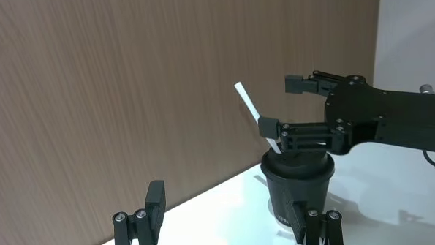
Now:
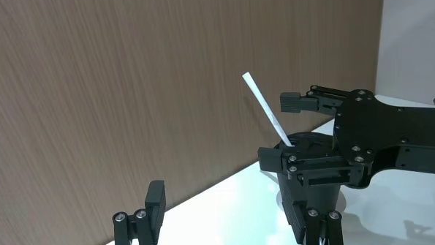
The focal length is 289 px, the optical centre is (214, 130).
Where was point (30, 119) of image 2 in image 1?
[33, 124]
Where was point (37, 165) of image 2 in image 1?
[39, 167]
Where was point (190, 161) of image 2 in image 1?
[186, 165]
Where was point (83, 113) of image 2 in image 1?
[83, 119]
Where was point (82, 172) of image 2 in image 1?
[81, 175]
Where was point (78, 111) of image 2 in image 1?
[78, 117]
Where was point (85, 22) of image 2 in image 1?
[85, 33]
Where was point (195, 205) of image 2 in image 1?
[190, 208]
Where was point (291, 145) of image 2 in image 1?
[280, 150]
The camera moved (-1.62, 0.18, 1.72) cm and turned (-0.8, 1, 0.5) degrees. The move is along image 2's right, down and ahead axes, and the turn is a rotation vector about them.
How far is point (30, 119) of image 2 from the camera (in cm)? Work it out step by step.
In image 1: (33, 124)
Lens distortion: small
With the camera's turn undone = (33, 124) rotated by (0.8, -1, -0.5) degrees = (26, 121)
Disparity in x = 26 − 30 = -4 px, too small to triangulate
Depth by eye ≈ 30.4 cm
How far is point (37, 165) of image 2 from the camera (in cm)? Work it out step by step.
In image 1: (39, 167)
Lens distortion: small
With the camera's turn undone = (39, 167) rotated by (0.8, -1, -0.5) degrees = (33, 165)
Disparity in x = 33 − 37 = -4 px, too small to triangulate
Depth by eye ≈ 32.1 cm
